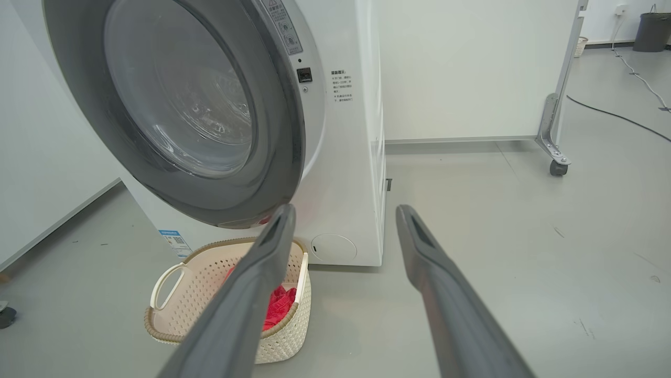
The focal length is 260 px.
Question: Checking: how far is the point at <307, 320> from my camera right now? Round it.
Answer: Approximately 51 centimeters

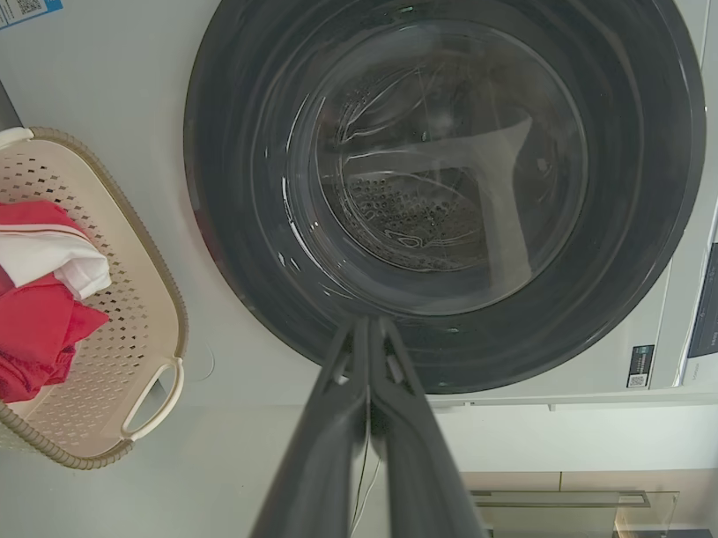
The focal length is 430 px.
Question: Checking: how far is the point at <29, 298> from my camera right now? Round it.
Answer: Approximately 40 centimeters

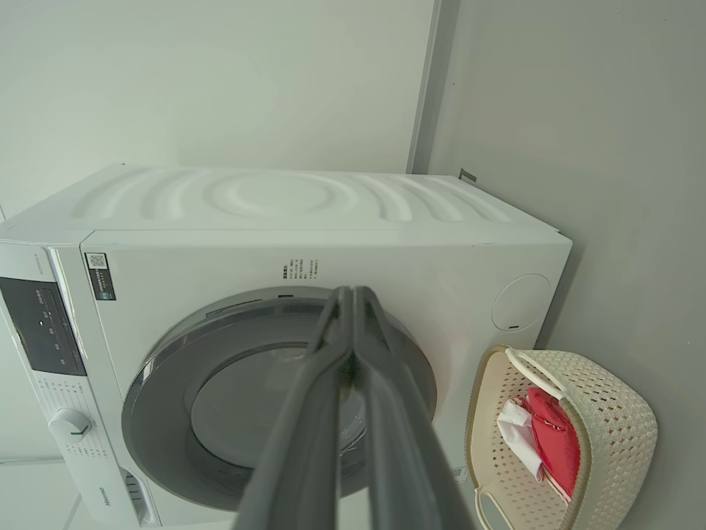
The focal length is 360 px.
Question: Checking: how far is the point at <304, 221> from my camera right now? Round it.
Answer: Approximately 54 centimeters

